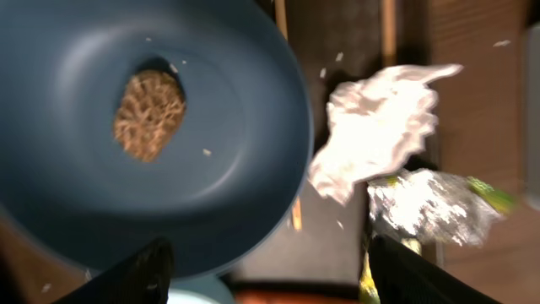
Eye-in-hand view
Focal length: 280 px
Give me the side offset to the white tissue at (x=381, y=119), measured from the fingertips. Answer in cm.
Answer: right 7.7
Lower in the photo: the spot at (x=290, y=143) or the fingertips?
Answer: the fingertips
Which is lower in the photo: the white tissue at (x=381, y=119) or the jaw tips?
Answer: the jaw tips
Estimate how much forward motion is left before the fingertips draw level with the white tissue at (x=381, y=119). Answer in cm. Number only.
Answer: 11.0
